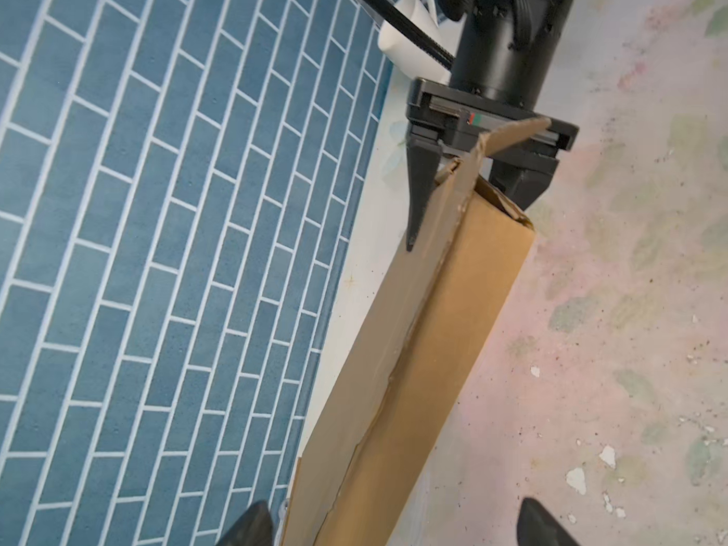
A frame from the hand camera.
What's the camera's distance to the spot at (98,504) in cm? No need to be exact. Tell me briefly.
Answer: The spot at (98,504) sits about 45 centimeters away.
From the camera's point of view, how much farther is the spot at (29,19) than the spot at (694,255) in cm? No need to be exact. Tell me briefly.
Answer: 17 centimeters, approximately.
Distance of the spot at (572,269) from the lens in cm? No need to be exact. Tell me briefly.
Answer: I'd say 35 centimeters.
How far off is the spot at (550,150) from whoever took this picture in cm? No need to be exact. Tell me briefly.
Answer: Close to 20 centimeters.
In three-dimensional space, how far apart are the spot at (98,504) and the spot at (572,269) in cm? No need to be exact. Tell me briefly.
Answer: That's roughly 63 centimeters.
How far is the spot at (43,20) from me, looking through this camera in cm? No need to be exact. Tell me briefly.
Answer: The depth is 46 centimeters.
